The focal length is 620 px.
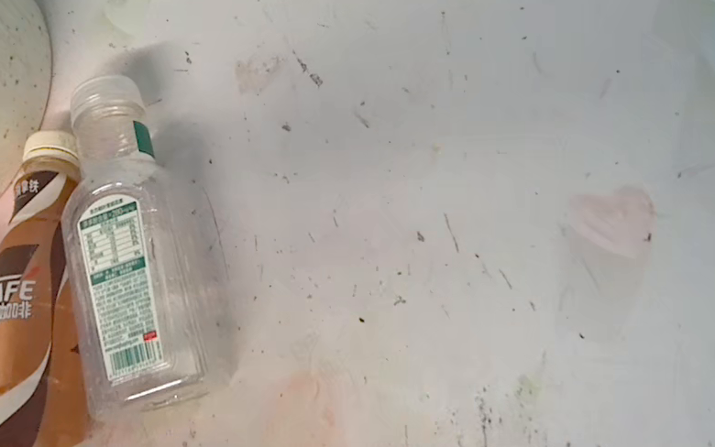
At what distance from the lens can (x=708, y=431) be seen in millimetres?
314

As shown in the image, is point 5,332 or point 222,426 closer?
point 5,332

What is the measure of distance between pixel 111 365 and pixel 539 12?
287 mm

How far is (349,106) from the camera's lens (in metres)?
0.355

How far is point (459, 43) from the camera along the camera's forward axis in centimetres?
36.4

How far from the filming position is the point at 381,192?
34.2 cm

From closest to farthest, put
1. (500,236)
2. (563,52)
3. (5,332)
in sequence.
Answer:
(5,332), (500,236), (563,52)

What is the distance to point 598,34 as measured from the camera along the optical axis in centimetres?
36.3

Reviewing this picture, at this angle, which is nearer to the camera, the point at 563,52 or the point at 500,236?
the point at 500,236

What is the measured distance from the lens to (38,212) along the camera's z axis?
0.979 ft

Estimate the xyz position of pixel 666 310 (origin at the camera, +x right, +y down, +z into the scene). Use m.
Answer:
(0.134, 0.034, 0.327)

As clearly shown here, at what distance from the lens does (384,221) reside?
33.8 centimetres

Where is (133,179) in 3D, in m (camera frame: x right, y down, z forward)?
(-0.108, -0.019, 0.285)

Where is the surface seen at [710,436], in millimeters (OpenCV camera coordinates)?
(142, 80, 314)

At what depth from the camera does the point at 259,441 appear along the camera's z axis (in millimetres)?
312

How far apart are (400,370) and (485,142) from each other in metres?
0.119

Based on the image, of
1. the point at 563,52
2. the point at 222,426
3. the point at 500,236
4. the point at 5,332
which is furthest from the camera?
the point at 563,52

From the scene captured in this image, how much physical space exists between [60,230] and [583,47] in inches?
11.53

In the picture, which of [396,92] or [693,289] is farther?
[396,92]

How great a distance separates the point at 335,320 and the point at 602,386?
0.390ft

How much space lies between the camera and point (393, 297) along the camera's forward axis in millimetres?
329

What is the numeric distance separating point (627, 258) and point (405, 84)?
0.433ft

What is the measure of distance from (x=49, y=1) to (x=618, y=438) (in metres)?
0.395
